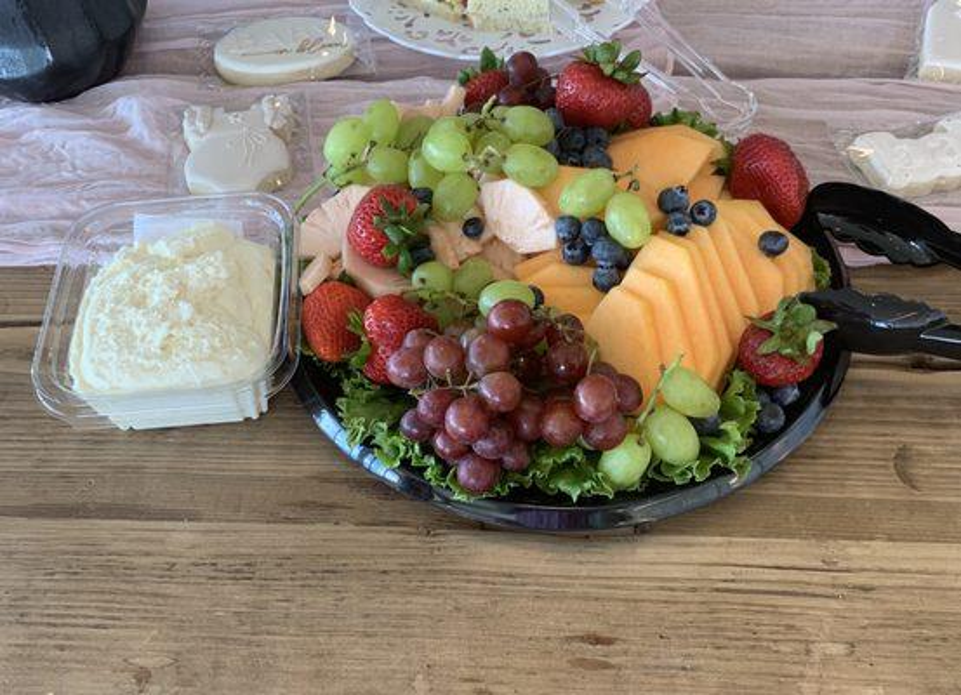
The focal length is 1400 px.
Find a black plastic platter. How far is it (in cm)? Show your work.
Location: (622, 503)
Endpoints: (346, 456), (826, 409)
Size in pixels = √((826 - 346)² + (456 - 409)²) = 482 px
Physical size ≈ 25.6 cm
Depth = focal length × physical size / size in pixels = 1400 × 25.6 / 482 = 74.4 cm
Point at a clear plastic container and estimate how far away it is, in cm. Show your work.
Location: (174, 402)
Endpoints: (35, 388), (296, 242)
Size in pixels = √((296 - 35)² + (388 - 242)²) = 299 px
Physical size ≈ 17.2 cm
Depth = focal length × physical size / size in pixels = 1400 × 17.2 / 299 = 80.5 cm
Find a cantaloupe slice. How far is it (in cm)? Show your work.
Location: (690, 304)
Endpoints: (656, 237), (720, 377)
Size in pixels = √((720 - 656)² + (377 - 237)²) = 154 px
Physical size ≈ 8.4 cm
Depth = focal length × physical size / size in pixels = 1400 × 8.4 / 154 = 76.4 cm
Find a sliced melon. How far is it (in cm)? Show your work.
Location: (631, 341)
Endpoints: (609, 292), (652, 391)
Size in pixels = √((652 - 609)² + (391 - 292)²) = 108 px
Physical size ≈ 5.8 cm
Depth = focal length × physical size / size in pixels = 1400 × 5.8 / 108 = 75.2 cm
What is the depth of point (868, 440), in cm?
80.2
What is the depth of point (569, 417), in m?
0.699
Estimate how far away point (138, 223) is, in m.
0.860
